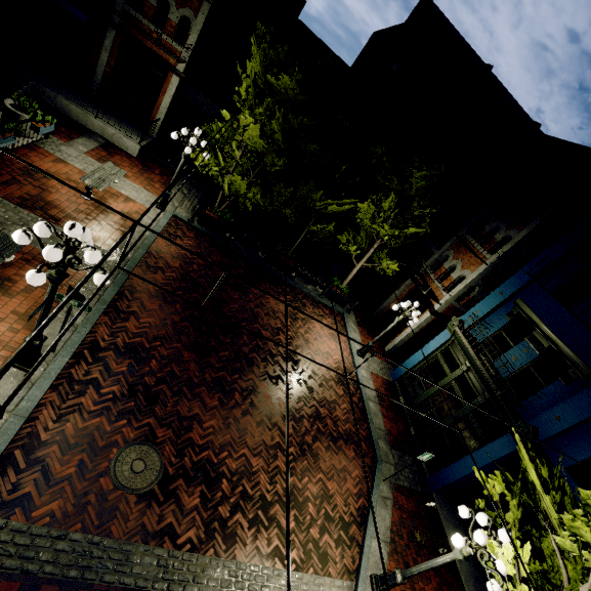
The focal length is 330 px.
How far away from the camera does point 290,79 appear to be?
1105 cm

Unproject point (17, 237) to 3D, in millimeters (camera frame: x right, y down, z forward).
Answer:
(-4280, -894, 5124)

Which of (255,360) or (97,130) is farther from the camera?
(97,130)

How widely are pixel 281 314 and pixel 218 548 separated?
8.64m

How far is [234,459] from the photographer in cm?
813

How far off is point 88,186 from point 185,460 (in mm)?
9472

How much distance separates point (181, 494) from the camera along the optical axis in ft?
22.6

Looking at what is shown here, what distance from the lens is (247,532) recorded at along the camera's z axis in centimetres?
712

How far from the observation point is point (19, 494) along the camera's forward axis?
5.46 m

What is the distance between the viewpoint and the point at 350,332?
53.9 ft

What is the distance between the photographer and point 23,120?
35.2ft

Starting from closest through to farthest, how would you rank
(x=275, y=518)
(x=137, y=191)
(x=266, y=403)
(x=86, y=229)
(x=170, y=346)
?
1. (x=86, y=229)
2. (x=275, y=518)
3. (x=170, y=346)
4. (x=266, y=403)
5. (x=137, y=191)

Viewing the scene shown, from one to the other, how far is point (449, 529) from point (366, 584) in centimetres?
454

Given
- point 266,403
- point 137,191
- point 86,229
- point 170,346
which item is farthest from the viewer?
point 137,191

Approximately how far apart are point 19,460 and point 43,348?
2326 millimetres

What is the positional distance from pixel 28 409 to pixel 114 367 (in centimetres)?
192

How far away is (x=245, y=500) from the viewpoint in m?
7.58

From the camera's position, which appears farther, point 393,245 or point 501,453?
point 393,245

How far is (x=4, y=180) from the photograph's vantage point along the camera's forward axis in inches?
391

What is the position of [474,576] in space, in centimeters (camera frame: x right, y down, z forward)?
(551, 862, 986)

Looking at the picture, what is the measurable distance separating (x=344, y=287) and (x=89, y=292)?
12224 mm

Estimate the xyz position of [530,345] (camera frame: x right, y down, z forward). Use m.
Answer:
(8.22, 1.77, 11.35)

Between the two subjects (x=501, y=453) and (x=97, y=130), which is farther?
(x=97, y=130)
